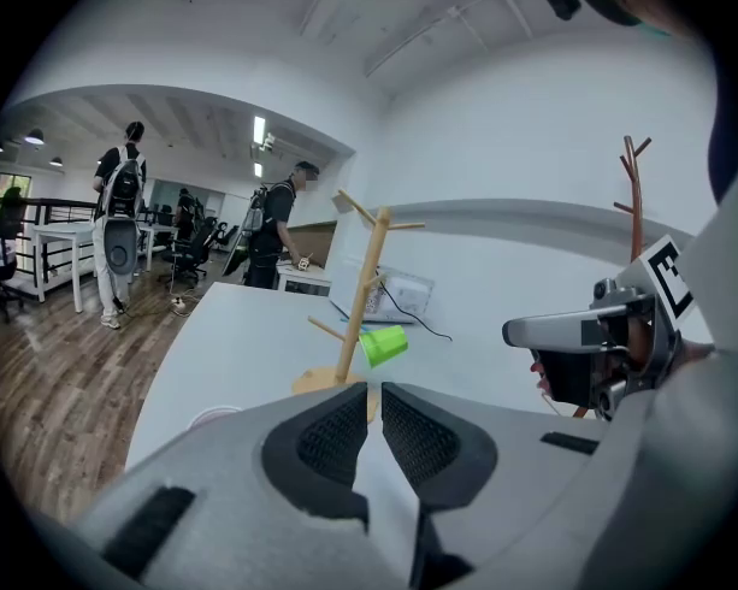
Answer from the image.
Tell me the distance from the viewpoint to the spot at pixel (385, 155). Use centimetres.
153.0cm
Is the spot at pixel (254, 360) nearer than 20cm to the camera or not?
No
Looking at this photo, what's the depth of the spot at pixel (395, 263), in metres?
1.440m
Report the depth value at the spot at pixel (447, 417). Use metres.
0.065m
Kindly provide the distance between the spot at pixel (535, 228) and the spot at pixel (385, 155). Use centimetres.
151.1cm
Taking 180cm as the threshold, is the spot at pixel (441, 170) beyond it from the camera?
No
